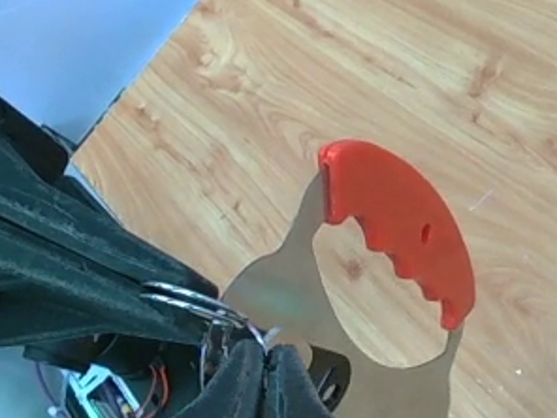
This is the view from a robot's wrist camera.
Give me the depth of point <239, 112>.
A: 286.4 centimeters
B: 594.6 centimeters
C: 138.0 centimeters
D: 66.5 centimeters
D
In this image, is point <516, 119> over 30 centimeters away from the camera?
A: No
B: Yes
B
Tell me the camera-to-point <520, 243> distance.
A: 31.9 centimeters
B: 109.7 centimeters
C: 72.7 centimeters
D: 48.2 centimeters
D
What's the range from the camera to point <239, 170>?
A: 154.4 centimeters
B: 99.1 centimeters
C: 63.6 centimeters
C
